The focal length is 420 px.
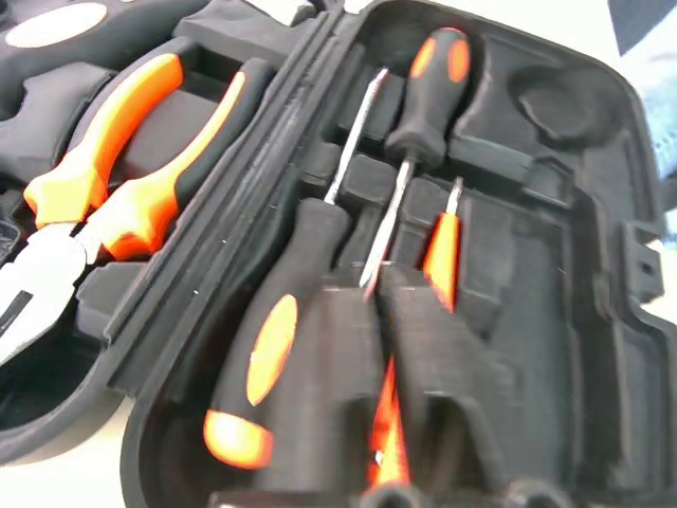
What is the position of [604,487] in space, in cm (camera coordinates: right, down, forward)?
(7.5, 6.5, 11.6)

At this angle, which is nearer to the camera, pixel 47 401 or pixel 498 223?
pixel 47 401

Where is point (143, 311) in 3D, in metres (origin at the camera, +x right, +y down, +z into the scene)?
(-0.052, 0.015, 0.111)

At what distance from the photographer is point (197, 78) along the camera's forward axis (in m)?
0.183

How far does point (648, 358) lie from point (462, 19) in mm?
176

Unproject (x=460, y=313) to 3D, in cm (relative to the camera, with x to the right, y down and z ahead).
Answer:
(3.9, 1.9, 13.5)

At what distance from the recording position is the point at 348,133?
17.6 cm

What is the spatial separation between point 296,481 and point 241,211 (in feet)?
0.283

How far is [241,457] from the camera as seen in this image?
10.2 cm

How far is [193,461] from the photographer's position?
105 mm

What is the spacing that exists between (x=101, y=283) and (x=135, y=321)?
18mm

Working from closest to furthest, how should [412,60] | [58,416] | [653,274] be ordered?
[58,416], [653,274], [412,60]

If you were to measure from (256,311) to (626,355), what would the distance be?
0.116 metres

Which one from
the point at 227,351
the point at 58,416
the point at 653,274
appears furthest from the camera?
the point at 653,274

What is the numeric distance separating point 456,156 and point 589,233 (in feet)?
0.197

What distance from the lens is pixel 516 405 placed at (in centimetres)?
13.5

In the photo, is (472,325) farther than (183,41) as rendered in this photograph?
No

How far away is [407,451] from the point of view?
0.285 ft

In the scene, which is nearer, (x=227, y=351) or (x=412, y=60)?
(x=227, y=351)

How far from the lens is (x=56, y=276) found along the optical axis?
11.5 centimetres

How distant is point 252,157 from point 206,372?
0.072 meters

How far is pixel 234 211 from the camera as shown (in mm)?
131

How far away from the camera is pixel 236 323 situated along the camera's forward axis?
12.4 cm
